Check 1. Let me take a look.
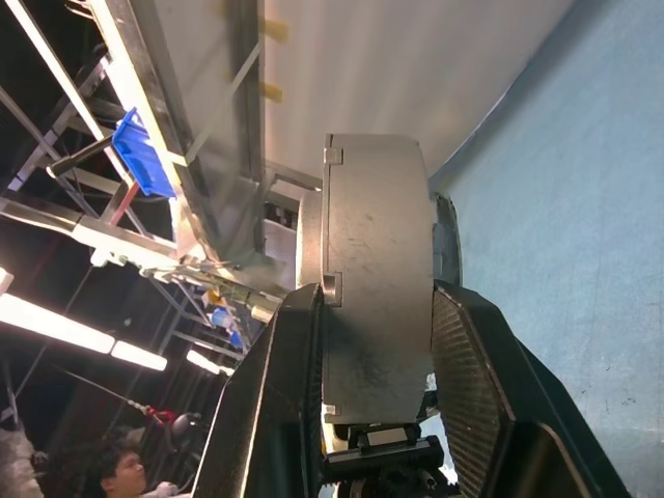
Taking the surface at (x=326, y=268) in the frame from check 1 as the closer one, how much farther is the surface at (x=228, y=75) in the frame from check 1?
~56.2cm
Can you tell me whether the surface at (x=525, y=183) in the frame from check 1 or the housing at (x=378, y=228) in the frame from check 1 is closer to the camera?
the housing at (x=378, y=228) in the frame from check 1
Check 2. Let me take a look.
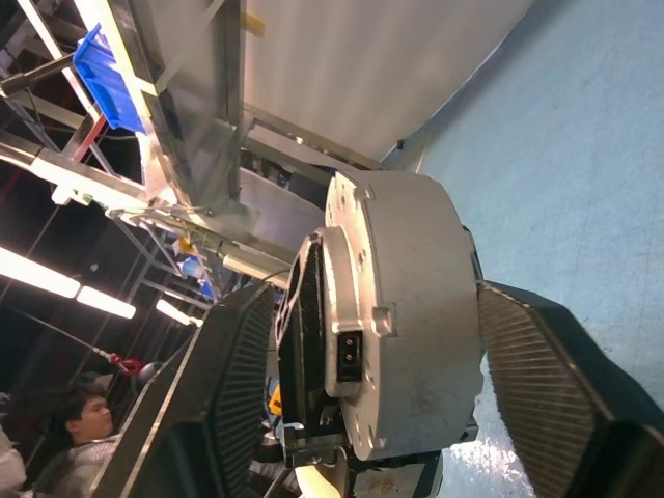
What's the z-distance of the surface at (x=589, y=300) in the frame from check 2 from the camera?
~27.7cm
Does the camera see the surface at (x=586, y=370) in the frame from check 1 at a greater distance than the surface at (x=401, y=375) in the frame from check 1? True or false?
true
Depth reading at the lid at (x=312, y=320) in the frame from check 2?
~11.8cm
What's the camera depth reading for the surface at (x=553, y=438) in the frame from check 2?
~6.9cm
